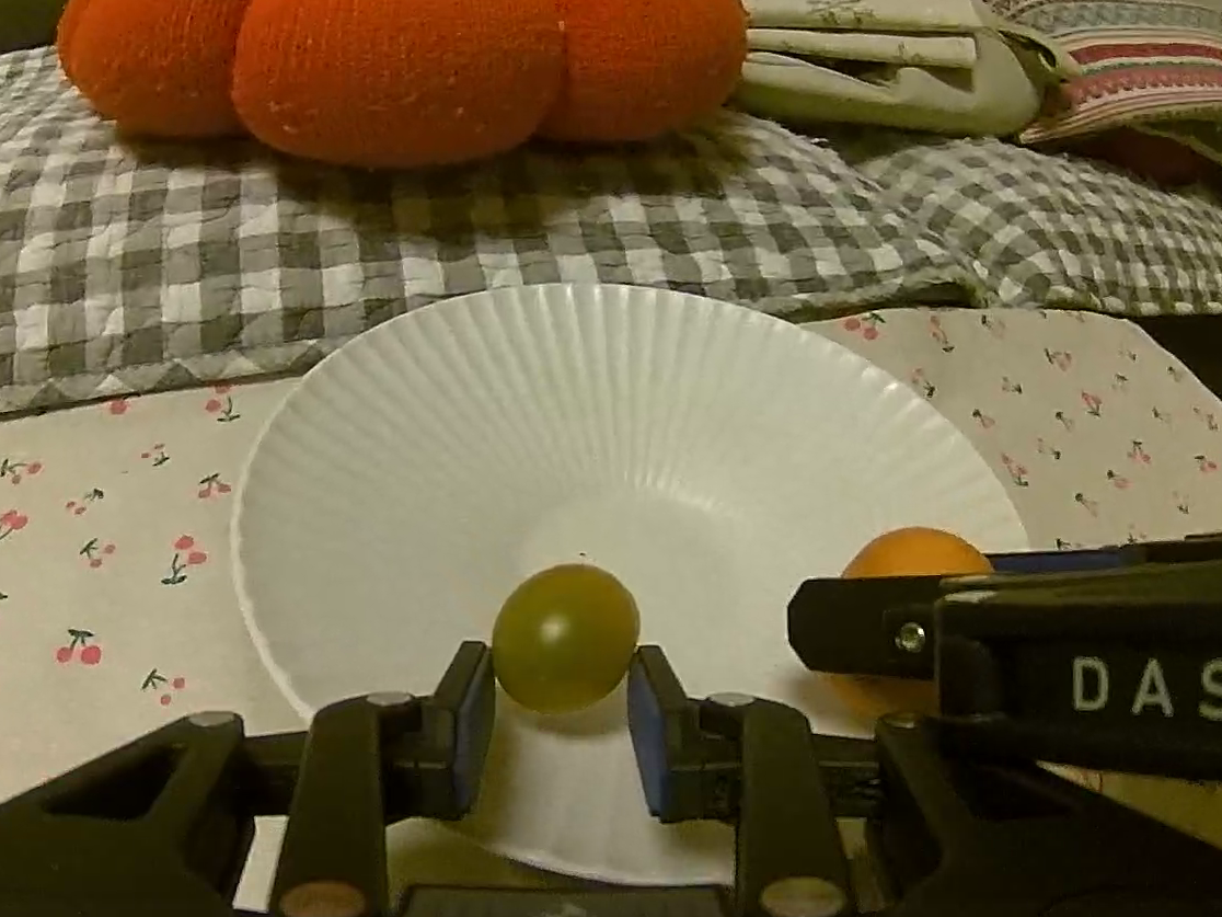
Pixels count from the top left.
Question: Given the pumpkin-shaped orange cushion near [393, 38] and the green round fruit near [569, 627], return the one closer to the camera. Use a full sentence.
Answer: In the depth comparison of the pumpkin-shaped orange cushion near [393, 38] and the green round fruit near [569, 627], the closer one is the green round fruit.

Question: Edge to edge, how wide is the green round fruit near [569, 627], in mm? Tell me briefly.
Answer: Edge to edge, the green round fruit near [569, 627] spans 28mm.

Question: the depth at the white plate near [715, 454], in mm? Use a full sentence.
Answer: Relative to the camera, the white plate near [715, 454] sits at a depth of 264mm.

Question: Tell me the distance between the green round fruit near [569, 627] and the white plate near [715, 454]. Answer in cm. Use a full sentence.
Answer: From the green round fruit near [569, 627] to the white plate near [715, 454] it is 13cm.

